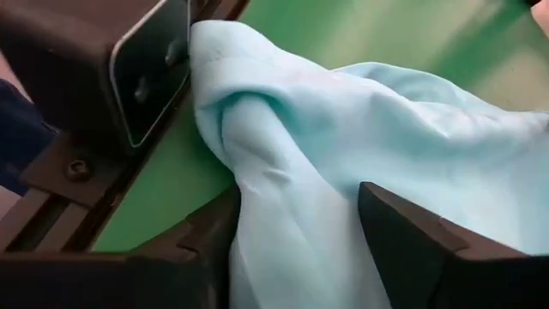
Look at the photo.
Query: Tell me if the tool tip is pointed at the cloth at (313, 129) with no more than 0.01 metres of miss.
Result: nope
Query: By how much should the gripper move forward to bring its tips level with the cloth at (313, 129)?
Result: 0.012 metres
